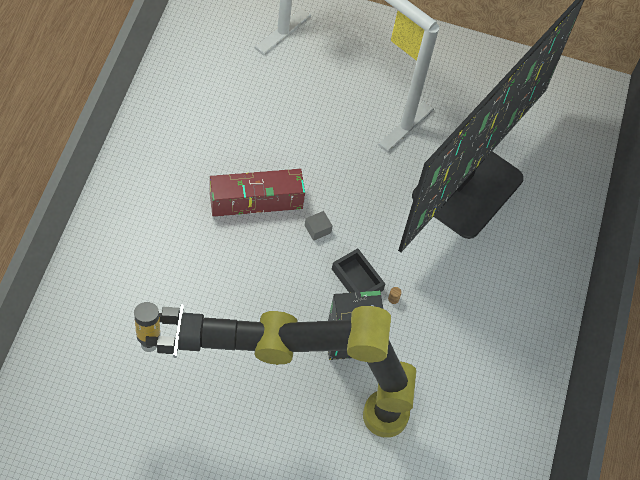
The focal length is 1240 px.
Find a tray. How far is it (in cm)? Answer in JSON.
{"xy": [357, 273], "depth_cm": 257.5}
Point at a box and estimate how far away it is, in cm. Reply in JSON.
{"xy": [256, 192], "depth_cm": 256.9}
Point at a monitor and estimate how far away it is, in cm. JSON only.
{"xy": [468, 155], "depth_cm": 246.6}
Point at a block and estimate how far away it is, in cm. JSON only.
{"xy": [318, 225], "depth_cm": 258.9}
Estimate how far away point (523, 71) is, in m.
2.405
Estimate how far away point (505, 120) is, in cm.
256.1
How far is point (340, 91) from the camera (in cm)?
279.7
